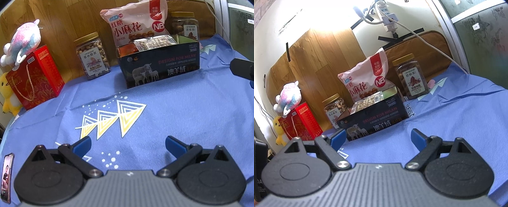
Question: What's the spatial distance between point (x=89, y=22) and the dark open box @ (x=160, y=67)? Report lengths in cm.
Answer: about 33.0 cm

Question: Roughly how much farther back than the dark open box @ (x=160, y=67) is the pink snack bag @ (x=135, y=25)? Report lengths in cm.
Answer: about 6.7 cm

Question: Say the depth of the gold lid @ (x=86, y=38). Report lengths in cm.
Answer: about 31.1 cm

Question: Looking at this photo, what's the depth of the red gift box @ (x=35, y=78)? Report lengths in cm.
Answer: about 30.6 cm

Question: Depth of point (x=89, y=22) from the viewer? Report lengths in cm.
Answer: about 33.8 cm

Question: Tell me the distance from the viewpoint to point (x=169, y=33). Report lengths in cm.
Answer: about 36.9 cm

